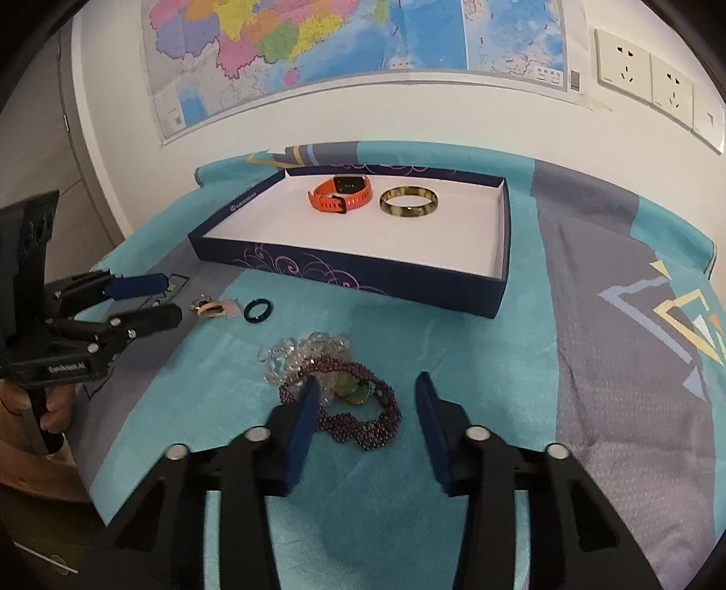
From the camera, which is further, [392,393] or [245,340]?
[245,340]

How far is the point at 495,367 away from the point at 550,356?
3.8cm

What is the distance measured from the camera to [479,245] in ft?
0.714

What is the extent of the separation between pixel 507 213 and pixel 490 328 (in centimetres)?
11.1

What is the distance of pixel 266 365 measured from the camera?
0.161 metres

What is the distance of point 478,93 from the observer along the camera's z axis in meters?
0.256

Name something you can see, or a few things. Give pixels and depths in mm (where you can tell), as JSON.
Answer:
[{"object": "tray", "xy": [363, 277], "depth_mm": 185}, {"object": "watch", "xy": [343, 193]}]

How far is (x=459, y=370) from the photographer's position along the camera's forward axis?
143mm

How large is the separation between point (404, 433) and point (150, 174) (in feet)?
3.459

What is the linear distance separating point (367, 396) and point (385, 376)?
0.016 meters

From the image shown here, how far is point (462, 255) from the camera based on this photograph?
0.211m

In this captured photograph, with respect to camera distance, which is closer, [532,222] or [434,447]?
[434,447]

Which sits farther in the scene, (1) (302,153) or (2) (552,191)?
(1) (302,153)

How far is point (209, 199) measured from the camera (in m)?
0.422

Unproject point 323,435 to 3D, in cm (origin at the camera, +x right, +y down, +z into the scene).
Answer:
(-2.1, 6.1, 12.7)

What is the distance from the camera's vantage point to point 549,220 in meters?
0.237

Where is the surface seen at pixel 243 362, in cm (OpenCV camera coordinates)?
(-7.7, 3.2, 16.4)

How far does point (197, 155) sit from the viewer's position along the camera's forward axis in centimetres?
51.9
